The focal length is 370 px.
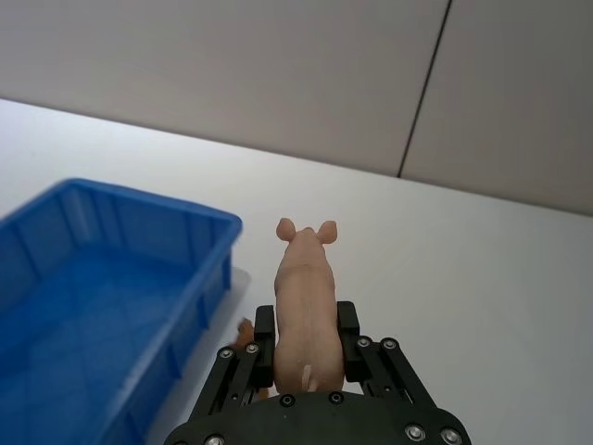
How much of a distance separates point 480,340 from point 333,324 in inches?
9.35

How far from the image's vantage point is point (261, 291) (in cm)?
34.9

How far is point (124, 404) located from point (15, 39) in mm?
627

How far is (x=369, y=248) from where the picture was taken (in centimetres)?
41.0

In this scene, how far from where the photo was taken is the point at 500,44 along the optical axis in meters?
0.422

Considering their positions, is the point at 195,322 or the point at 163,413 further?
the point at 195,322

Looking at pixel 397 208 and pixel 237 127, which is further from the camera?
pixel 237 127

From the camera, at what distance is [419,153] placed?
0.525m

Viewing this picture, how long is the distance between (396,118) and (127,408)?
1.498 feet

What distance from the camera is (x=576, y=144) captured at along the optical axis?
0.460 meters

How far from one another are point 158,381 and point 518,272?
1.241 feet

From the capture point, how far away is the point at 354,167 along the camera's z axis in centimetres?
56.1

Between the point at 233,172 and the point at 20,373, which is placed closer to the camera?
the point at 20,373

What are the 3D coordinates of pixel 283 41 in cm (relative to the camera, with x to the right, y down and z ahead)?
(-1.6, -23.9, 47.7)

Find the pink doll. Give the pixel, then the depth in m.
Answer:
[305, 279], 0.167 m

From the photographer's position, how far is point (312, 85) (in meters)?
0.504

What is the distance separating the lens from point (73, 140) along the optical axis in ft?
1.752

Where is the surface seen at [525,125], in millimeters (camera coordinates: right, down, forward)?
(297, -125, 465)
